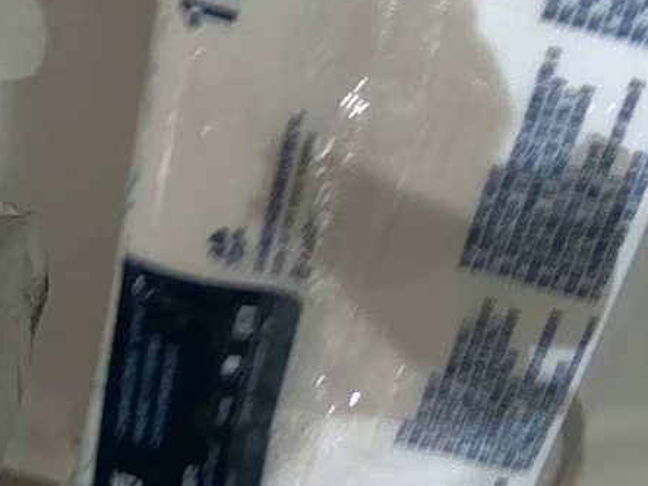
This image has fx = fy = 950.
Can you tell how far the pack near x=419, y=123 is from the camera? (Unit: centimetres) 18.9 cm
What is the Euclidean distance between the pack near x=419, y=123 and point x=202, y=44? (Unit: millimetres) 45 mm
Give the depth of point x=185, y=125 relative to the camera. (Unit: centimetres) 19.2 cm
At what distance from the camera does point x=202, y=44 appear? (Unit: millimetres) 187 mm
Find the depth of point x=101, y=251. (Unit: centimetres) 24.1 cm
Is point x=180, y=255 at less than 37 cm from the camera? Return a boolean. true
